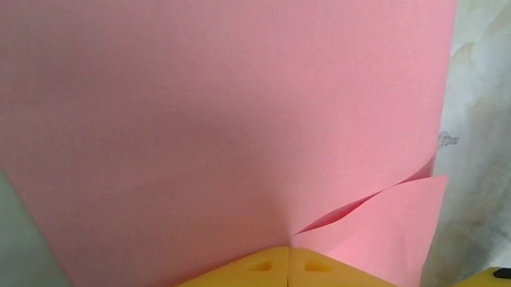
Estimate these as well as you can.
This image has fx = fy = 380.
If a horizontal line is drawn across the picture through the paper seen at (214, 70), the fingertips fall below it.
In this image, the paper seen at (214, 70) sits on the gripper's left.
